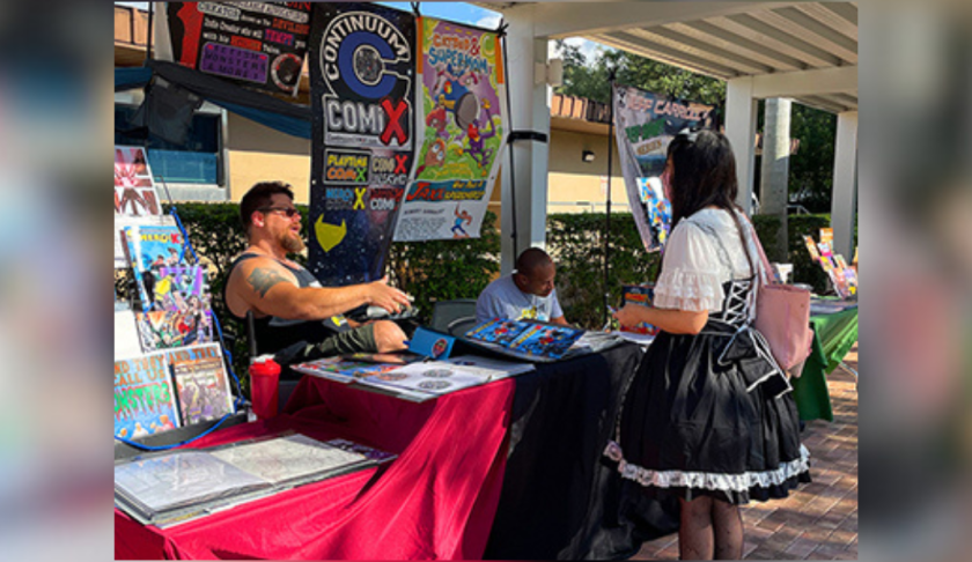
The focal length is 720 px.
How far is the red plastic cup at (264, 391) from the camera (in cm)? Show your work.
Opposite edges: (263, 355), (267, 419)
Actual span ≈ 21.9 cm
Span in pixels = √((267 − 263)² + (419 − 355)²) = 64 px
Depth = focal length × actual span / span in pixels = 720 × 21.9 / 64 = 246.4 cm
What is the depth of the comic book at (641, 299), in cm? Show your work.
Opposite edges: (638, 284), (638, 333)
Actual span ≈ 29.4 cm
Span in pixels = 333 − 284 = 49 px
Depth = focal length × actual span / span in pixels = 720 × 29.4 / 49 = 432.0 cm
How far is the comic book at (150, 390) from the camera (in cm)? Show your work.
Opposite edges: (146, 354), (146, 436)
Actual span ≈ 29.8 cm
Span in pixels = 436 − 354 = 82 px
Depth = focal length × actual span / span in pixels = 720 × 29.8 / 82 = 261.7 cm
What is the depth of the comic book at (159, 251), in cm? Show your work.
Opposite edges: (129, 249), (184, 250)
Actual span ≈ 23.6 cm
Span in pixels = √((184 − 129)² + (250 − 249)²) = 55 px
Depth = focal length × actual span / span in pixels = 720 × 23.6 / 55 = 308.9 cm
